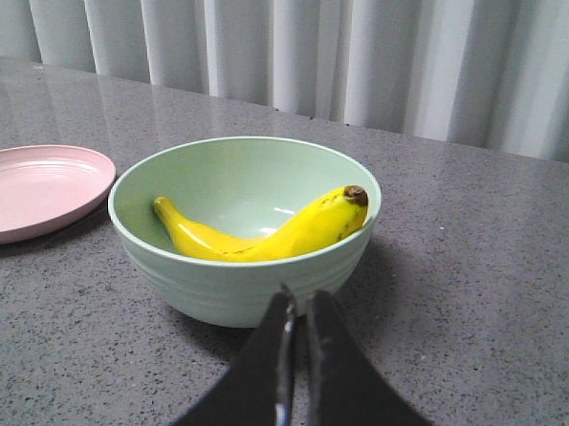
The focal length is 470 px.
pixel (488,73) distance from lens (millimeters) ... 636
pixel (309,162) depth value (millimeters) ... 416
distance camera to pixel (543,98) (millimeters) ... 608
